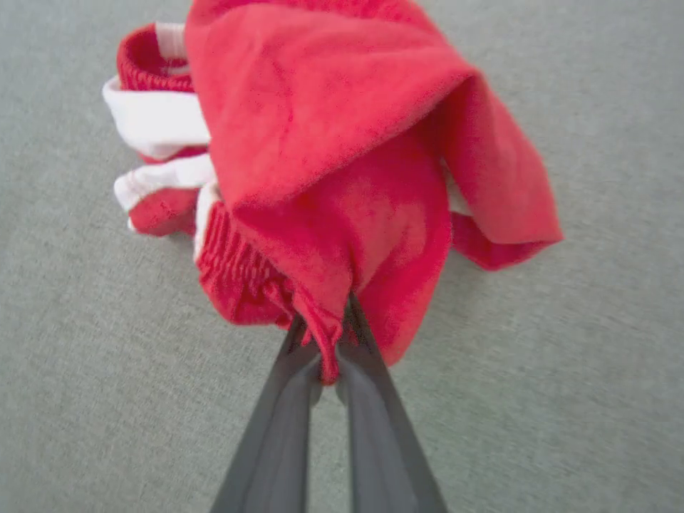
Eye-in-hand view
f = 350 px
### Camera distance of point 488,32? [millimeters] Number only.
200

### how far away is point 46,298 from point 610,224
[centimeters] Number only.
26.8

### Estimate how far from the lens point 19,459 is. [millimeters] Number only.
146

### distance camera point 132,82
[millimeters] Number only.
150

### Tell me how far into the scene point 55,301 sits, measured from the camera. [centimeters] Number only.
16.2

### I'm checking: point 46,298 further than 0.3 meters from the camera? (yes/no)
No

